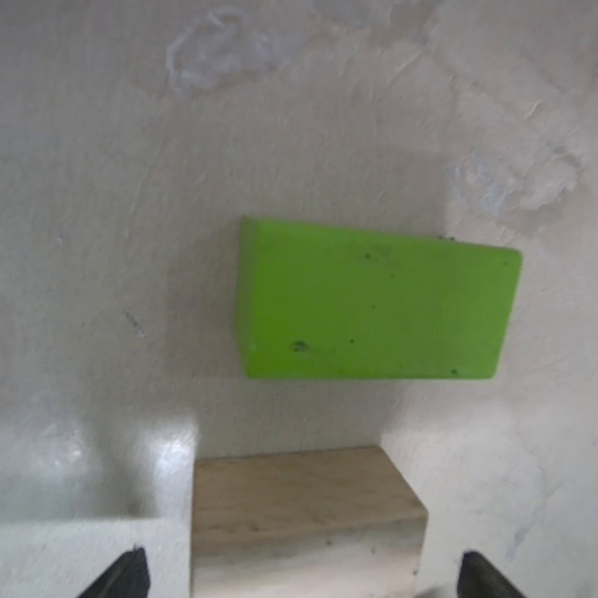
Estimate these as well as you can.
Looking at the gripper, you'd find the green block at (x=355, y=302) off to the right in this shot.
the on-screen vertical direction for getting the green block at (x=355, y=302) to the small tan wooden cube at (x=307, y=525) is down
